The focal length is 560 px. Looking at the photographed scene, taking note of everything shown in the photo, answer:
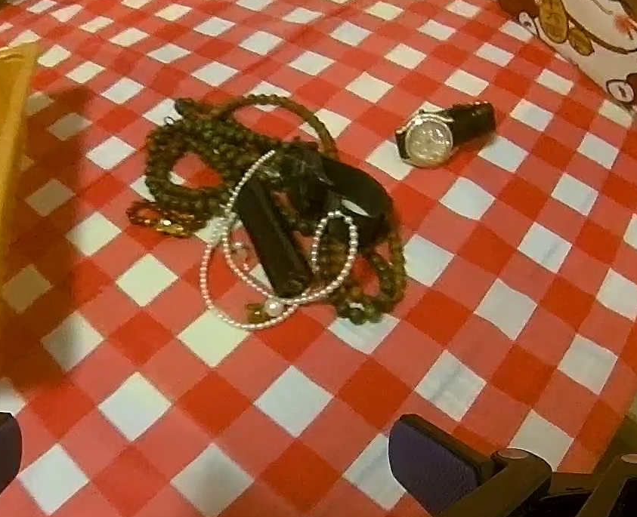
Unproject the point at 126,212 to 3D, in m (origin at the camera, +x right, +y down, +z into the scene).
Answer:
(-0.118, -0.029, 0.335)

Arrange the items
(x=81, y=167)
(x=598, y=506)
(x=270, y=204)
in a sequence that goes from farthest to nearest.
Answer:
(x=81, y=167) → (x=270, y=204) → (x=598, y=506)

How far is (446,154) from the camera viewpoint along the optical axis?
13.73 inches

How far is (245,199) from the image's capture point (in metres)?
0.324

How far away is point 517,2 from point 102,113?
37.6 centimetres

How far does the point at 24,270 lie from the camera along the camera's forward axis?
0.311 meters

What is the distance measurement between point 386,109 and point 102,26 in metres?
0.290

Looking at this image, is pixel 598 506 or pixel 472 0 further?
pixel 472 0

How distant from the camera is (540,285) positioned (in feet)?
0.990

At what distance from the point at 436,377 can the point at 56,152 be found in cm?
30.4

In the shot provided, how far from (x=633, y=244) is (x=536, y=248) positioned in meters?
0.072

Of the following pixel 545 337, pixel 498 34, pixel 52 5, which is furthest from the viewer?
pixel 52 5

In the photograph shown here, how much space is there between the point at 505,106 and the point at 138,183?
26.9cm

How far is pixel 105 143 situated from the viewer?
381 mm

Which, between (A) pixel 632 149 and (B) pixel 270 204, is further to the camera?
(A) pixel 632 149

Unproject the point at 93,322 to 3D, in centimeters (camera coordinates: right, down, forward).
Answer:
(-12.2, 3.5, 28.9)

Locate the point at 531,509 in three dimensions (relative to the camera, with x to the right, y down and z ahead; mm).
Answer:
(35, 38, 79)

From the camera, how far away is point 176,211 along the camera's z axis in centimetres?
33.6

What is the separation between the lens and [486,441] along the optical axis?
9.83 inches

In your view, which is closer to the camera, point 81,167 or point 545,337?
point 545,337

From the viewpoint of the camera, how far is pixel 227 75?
1.381 ft

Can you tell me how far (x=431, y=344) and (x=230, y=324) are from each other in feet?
0.342

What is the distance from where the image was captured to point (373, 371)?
0.897ft
